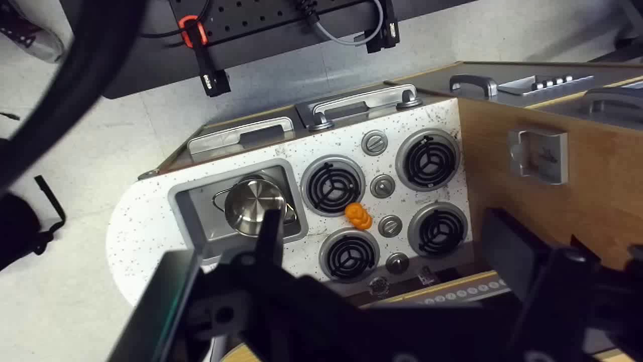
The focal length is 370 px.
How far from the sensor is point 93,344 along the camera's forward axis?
149.7 centimetres

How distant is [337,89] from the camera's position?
1.306 m

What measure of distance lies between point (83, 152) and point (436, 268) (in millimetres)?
1188

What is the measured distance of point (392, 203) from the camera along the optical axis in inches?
30.70

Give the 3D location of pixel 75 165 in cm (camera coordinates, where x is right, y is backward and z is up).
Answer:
(-84.0, -126.4, 5.8)

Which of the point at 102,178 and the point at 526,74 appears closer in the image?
the point at 526,74

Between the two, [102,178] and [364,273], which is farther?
[102,178]

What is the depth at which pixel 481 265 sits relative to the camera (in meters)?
0.770

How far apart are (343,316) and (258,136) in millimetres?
768

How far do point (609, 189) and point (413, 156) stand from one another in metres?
0.371

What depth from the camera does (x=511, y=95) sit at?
629 millimetres

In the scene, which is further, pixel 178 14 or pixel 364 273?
pixel 364 273

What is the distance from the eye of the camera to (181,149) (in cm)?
90.7

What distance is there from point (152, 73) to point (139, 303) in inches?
19.86

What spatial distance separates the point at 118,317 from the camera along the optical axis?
4.849 ft

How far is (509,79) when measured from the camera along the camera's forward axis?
0.705 metres

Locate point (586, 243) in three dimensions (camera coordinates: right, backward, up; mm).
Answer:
(327, -454, -75)
